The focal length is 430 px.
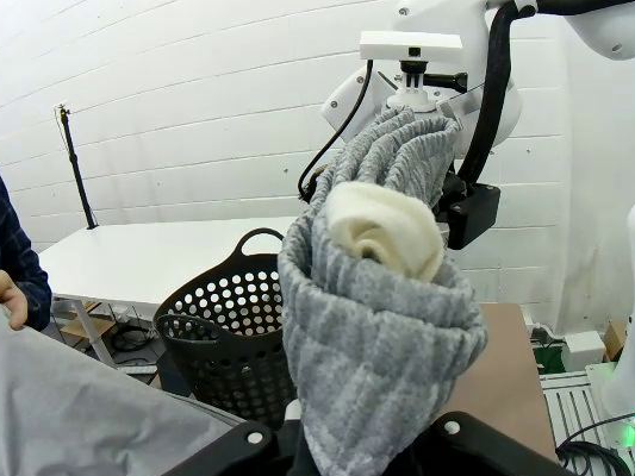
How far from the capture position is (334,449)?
0.08m

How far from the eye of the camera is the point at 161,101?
72.39 inches

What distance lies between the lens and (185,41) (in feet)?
5.60

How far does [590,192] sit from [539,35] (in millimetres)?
651

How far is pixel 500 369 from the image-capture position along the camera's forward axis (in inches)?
25.74

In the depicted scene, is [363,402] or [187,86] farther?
[187,86]

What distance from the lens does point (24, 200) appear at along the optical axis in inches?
89.82

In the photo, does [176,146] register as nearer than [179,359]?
No

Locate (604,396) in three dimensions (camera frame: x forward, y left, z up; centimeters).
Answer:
(66.4, -55.7, -30.8)

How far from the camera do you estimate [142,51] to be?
1.76m

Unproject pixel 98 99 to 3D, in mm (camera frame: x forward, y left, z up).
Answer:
(1897, 1100, 697)

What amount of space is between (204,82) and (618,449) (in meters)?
1.91

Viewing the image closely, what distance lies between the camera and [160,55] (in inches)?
68.98

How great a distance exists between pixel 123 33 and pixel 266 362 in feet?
6.10

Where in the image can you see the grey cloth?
[58, 417]

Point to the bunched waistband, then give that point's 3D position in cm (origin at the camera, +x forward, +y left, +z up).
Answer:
[384, 298], at (7.4, -1.2, -1.0)

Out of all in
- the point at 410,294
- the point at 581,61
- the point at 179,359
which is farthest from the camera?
the point at 581,61

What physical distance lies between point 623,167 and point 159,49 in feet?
6.76

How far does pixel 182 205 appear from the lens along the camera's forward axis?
79.40 inches
